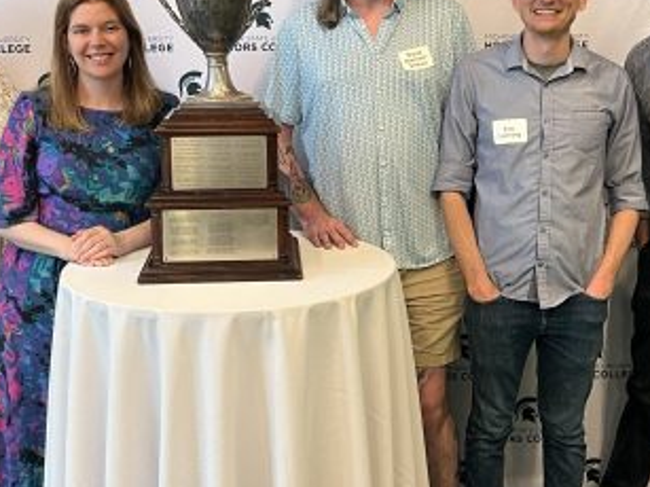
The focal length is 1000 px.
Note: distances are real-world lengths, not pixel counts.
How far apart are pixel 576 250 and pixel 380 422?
65 centimetres

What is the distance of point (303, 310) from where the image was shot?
1.72 m

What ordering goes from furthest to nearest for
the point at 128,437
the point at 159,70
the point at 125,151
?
1. the point at 159,70
2. the point at 125,151
3. the point at 128,437

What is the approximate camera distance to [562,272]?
2218 millimetres

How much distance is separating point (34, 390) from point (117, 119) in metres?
0.64

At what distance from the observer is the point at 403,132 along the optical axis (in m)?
2.28

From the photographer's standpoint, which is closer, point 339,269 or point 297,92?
point 339,269

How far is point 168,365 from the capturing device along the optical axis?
1.70 m

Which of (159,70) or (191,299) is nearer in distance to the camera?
(191,299)

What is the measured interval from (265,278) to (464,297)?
717mm

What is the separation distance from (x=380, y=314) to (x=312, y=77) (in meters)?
0.71

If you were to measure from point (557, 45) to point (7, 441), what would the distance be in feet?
4.99

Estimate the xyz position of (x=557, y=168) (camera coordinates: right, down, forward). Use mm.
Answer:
(512, -166, 2182)

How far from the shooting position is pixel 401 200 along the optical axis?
2.30m

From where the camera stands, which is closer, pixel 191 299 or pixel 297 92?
pixel 191 299

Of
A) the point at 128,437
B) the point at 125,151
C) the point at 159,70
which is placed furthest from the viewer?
the point at 159,70

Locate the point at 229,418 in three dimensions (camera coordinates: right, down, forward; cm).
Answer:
(-16, 29, 171)

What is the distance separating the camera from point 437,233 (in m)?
2.33

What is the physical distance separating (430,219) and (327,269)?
0.45m

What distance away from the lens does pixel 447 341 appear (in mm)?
2400

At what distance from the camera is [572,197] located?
86.2 inches

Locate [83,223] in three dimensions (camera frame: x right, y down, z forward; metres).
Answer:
(-0.52, -0.04, 2.17)

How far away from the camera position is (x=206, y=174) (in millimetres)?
1931
